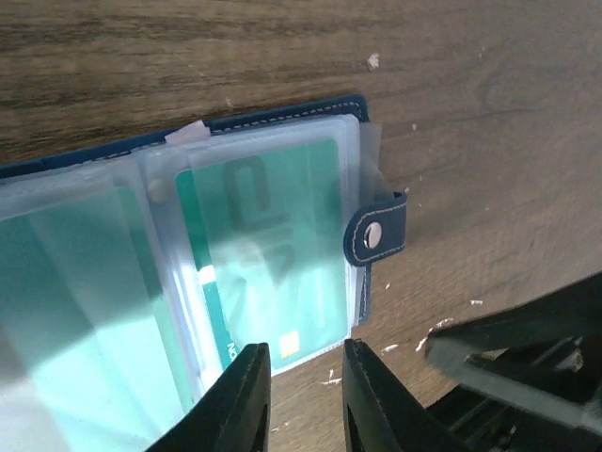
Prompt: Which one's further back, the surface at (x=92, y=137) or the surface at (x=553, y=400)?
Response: The surface at (x=553, y=400)

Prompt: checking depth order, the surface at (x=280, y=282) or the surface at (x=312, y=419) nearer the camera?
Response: The surface at (x=280, y=282)

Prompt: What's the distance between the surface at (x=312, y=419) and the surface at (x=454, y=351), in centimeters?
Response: Around 9.5 cm

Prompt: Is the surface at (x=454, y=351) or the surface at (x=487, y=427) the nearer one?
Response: The surface at (x=454, y=351)

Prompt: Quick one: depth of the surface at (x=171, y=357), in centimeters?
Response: Around 11.9 cm

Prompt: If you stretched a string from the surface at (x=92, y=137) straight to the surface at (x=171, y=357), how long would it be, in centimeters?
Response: Around 7.1 cm

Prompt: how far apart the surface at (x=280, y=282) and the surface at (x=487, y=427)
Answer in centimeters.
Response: Around 27.7 cm

